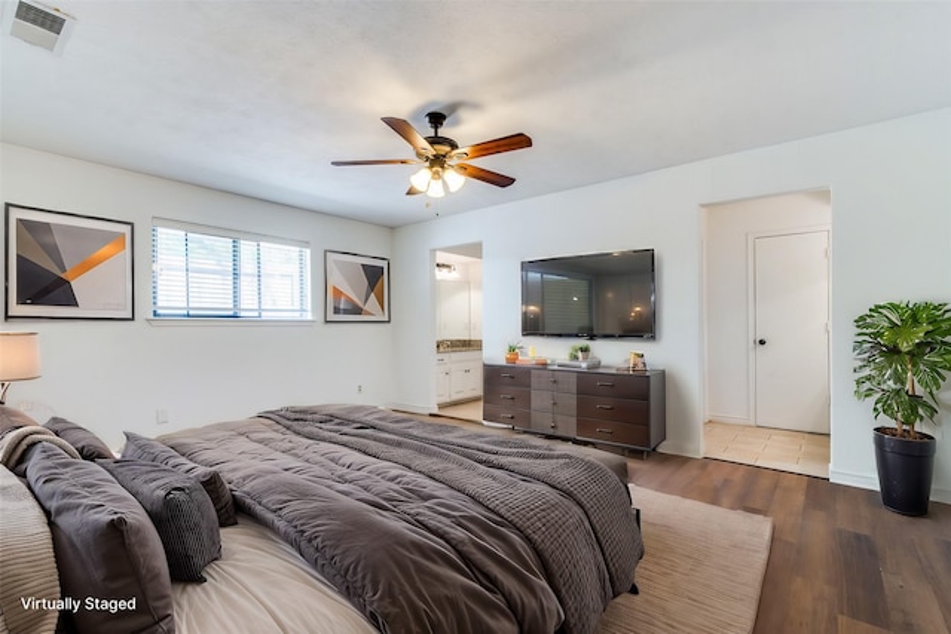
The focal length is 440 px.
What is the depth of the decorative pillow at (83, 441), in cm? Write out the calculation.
Edges: (53, 416), (104, 459)
Actual size ≈ 24.6 cm
Size in pixels = √((104 - 53)² + (459 - 416)²) = 67 px
Distance = focal length × actual size / size in pixels = 440 × 24.6 / 67 = 161.6 cm
